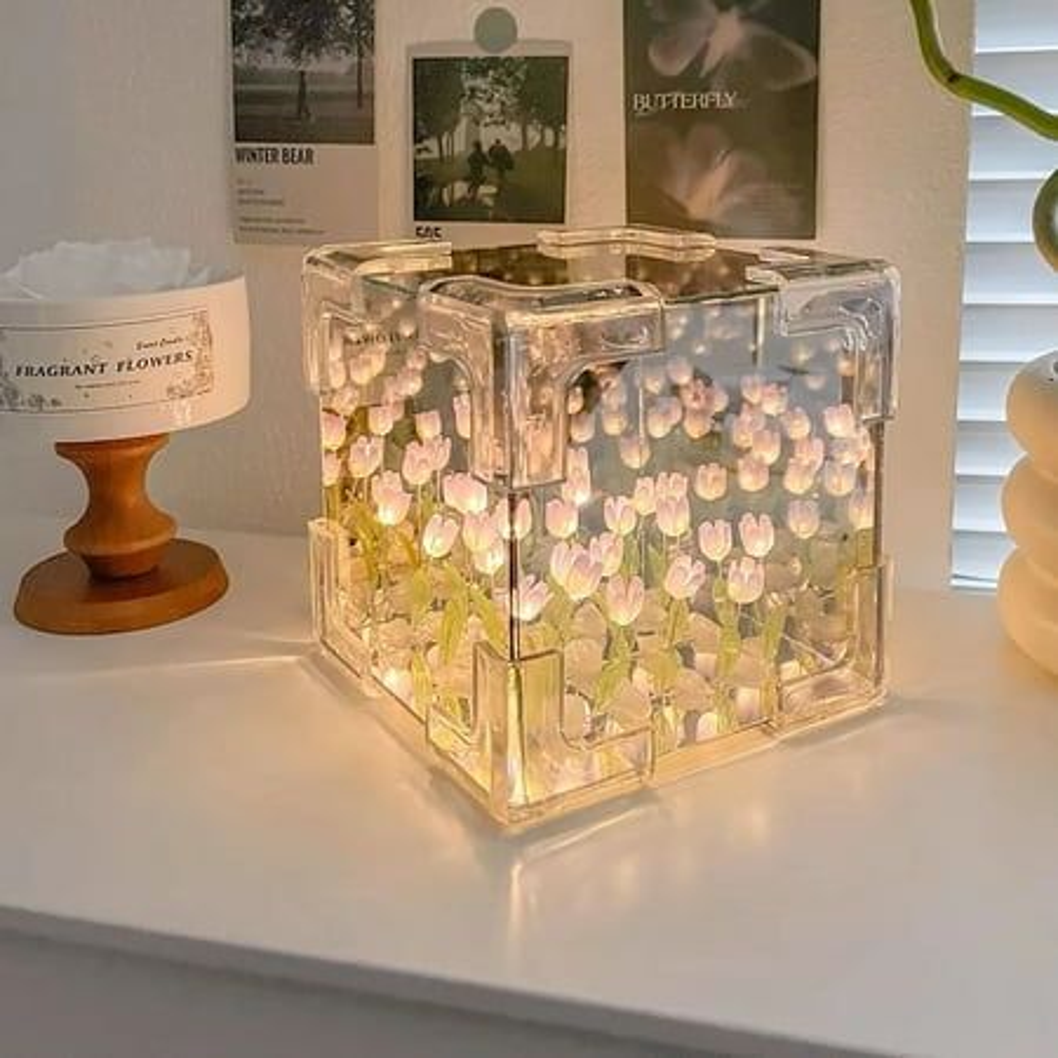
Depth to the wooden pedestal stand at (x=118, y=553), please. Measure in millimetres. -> roughly 731 mm
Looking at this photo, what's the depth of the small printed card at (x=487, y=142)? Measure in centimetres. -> roughly 75.6 cm
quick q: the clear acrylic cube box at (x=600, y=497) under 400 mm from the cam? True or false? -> false
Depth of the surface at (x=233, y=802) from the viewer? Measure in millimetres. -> roughly 616 mm
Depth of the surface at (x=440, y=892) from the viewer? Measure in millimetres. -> roughly 576 mm
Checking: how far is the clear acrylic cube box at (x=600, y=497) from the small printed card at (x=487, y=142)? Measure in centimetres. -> roughly 16.4 cm
